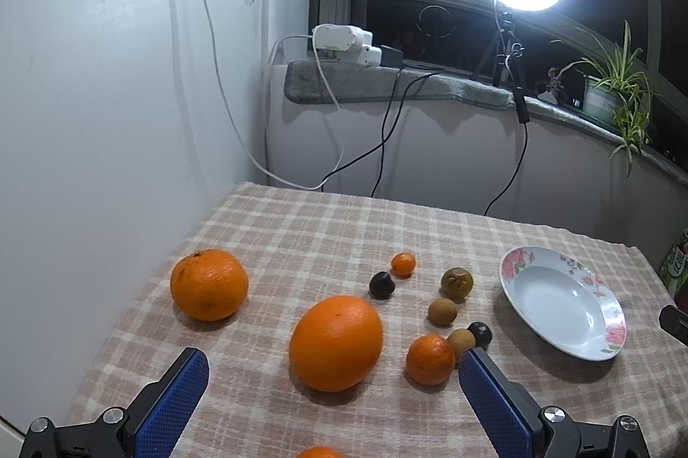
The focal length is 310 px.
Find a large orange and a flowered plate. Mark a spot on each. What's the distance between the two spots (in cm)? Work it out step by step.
Large orange: pixel (338, 339), depth ≈ 19.4 cm
Flowered plate: pixel (562, 301), depth ≈ 29.0 cm
Difference in the image plane ≈ 27.1 cm
Depth difference = 29.0 − 19.4 = 9.6 cm
Straight-line distance = √(difference in the image plane² + depth difference²) = √(27.1² + 9.6²) = 28.8 cm
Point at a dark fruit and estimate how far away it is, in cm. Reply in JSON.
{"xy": [382, 285], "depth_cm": 29.4}
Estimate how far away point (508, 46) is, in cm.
43.7
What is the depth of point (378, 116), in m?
0.53
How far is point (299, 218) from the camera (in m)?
0.41
